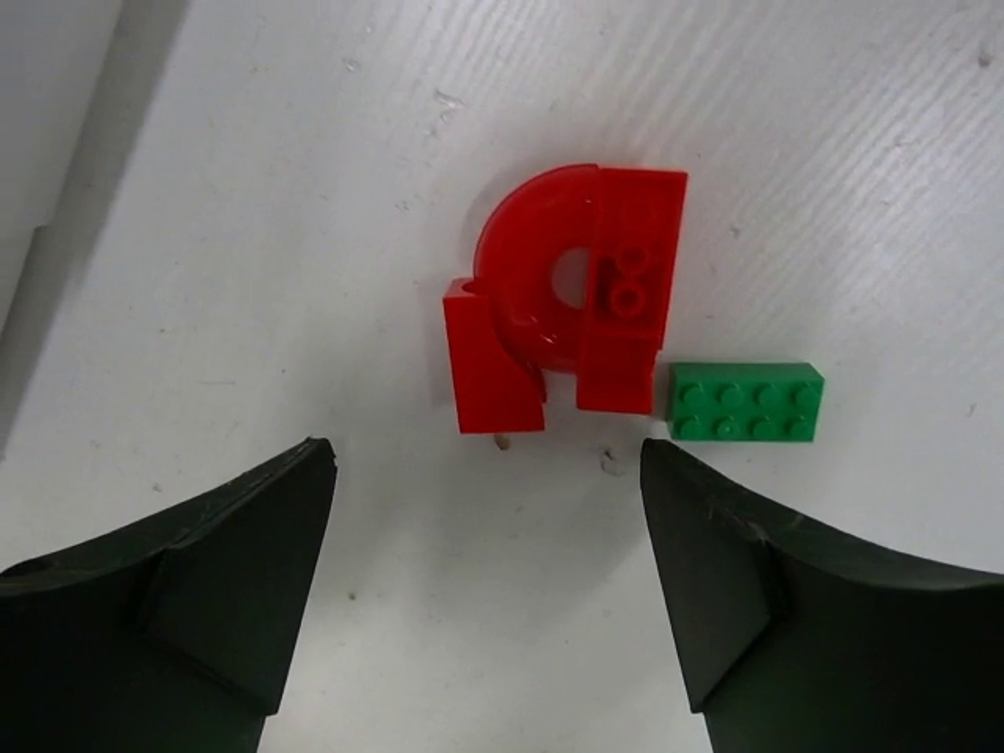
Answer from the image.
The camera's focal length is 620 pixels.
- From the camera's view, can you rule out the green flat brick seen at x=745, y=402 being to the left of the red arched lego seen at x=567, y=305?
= yes
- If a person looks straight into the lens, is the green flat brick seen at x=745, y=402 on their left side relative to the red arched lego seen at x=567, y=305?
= yes
